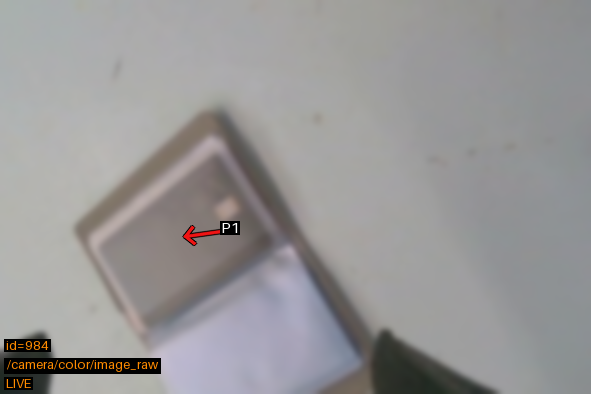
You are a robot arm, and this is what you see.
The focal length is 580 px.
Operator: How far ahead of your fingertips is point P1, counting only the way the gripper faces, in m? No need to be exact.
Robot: 0.12 metres
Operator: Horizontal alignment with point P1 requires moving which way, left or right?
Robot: left
